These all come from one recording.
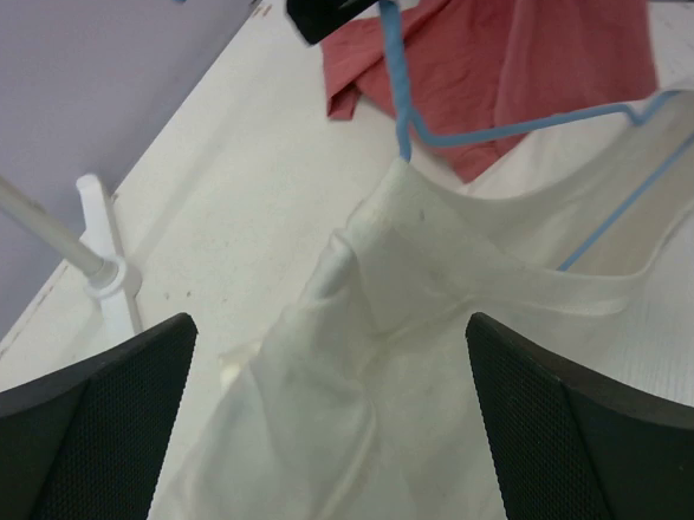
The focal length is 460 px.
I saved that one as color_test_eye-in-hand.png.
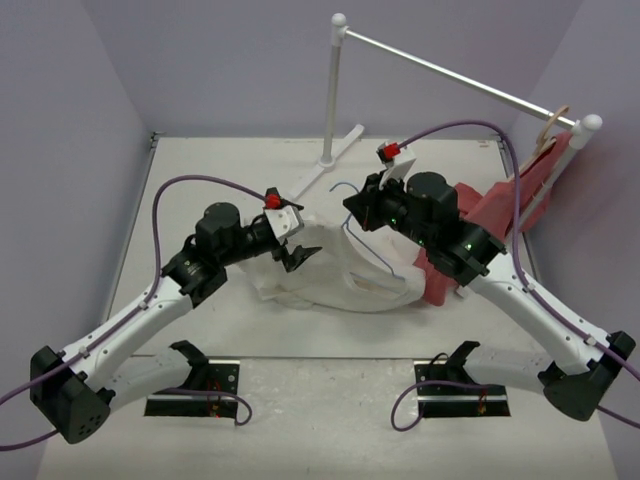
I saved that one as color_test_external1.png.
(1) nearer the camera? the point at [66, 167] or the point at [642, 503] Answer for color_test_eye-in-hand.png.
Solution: Between the point at [66, 167] and the point at [642, 503], the lens is nearest to the point at [642, 503].
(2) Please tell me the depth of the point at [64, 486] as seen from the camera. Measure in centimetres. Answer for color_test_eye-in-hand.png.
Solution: Along the camera's viewing axis, the point at [64, 486] is 8.4 cm out.
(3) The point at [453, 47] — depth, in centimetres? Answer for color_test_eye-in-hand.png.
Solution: Seen from the camera, the point at [453, 47] lies at a depth of 56.7 cm.
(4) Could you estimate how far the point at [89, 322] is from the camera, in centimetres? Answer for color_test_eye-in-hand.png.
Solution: Measured from the camera, the point at [89, 322] is 52.6 cm away.
